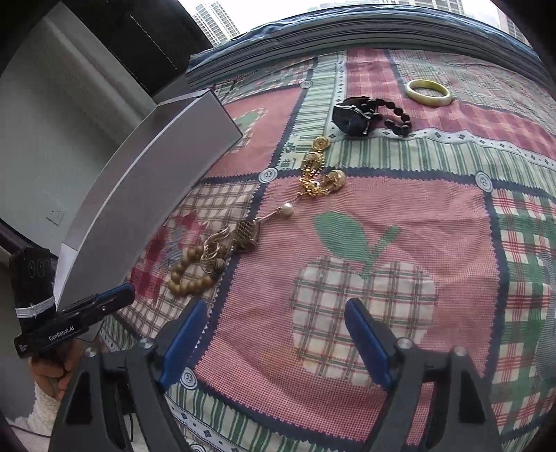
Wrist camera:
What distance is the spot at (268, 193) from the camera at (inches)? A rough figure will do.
9

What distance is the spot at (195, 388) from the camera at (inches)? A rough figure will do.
6

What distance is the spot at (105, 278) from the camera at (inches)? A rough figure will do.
10

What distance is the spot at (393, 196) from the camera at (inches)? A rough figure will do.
7

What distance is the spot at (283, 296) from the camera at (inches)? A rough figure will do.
7

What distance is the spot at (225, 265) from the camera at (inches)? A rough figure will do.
8

